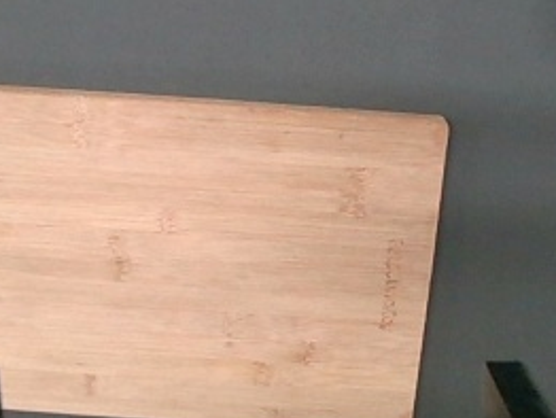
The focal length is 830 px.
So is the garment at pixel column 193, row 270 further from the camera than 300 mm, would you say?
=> I don't see the garment anywhere in the frame.
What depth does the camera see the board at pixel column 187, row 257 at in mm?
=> 568 mm
